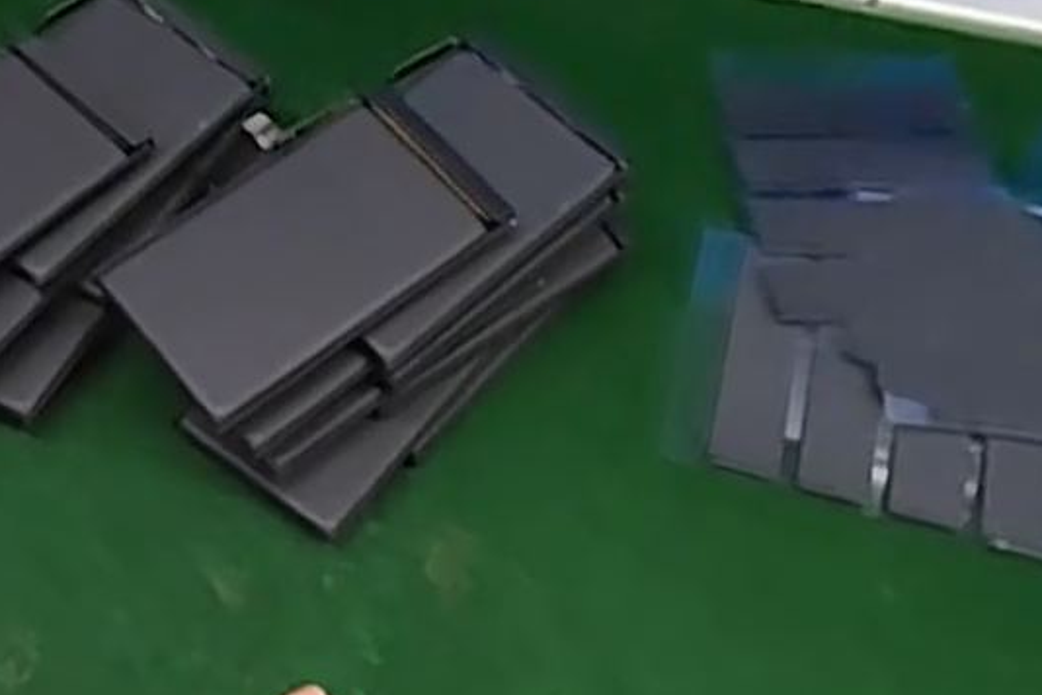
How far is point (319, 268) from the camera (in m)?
0.209
